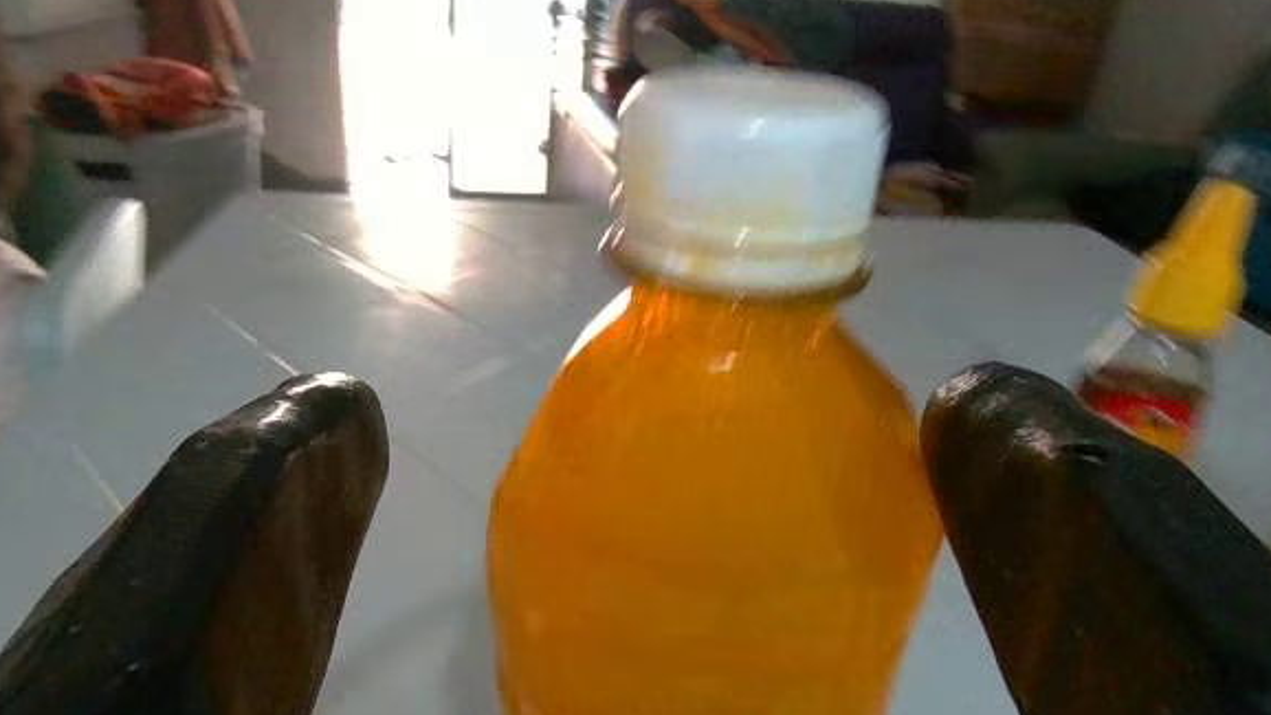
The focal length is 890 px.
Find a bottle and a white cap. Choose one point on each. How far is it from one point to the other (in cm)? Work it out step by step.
Bottle: at (715, 522), depth: about 9.6 cm
White cap: at (750, 166), depth: about 8.8 cm
Difference in the image plane: about 3.7 cm
Depth difference = 9.6 - 8.8 = 0.8 cm
Distance = sqrt(difference in the image plane^2 + depth difference^2) = sqrt(3.7^2 + 0.8^2) = 3.8 cm
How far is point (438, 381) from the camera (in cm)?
48.1
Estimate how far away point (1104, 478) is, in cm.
7.1
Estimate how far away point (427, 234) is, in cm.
69.8
